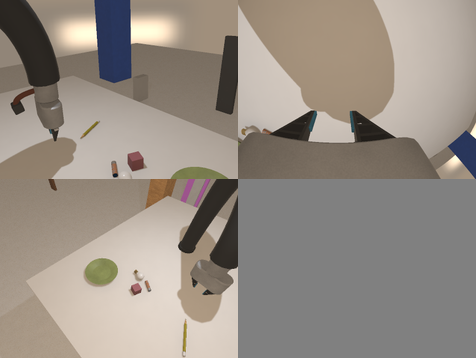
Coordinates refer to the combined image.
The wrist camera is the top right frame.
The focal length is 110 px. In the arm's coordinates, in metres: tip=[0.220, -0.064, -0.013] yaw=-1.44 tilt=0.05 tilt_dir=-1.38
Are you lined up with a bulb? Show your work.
Bulb: at (248, 131)
Where the gripper would land: (333, 88)
Gap right in the image ≈ -0.206 m
Gap up in the image ≈ -0.099 m
Image right, in the arm's axes = (cos(yaw), sin(yaw)) = (cos(-1.44), sin(-1.44)) = (0.130, -0.991)
Image up, in the arm's axes = (-sin(yaw), cos(yaw)) = (0.991, 0.130)
Move = gap right × image right + gap up × image up = -0.206 × (0.130, -0.991) + (-0.099) × (0.991, 0.130) = (-0.125, 0.191) m
Goal = tip + move = (0.220, -0.064) + (-0.125, 0.191) = (0.095, 0.127) m
Length of the move = √((-0.125)² + 0.191²) = 0.228 m
Lined up (within 0.02 m)? 0.228 ≥ 0.02, so no
